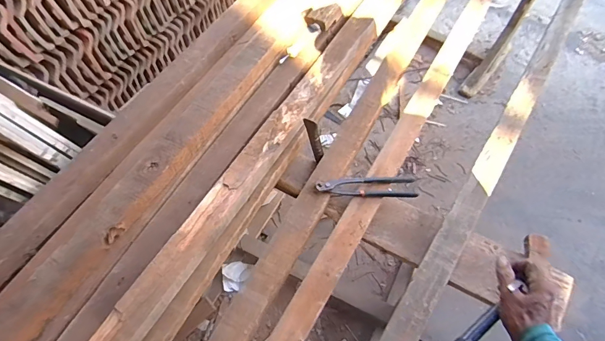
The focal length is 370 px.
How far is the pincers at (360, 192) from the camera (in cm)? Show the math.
Endpoints: (315, 190), (415, 190)
Physical size: about 21.7 cm
Size in the image = 415 - 315 = 100 px
Depth = focal length * physical size / size in the image = 370 * 21.7 / 100 = 80.3 cm
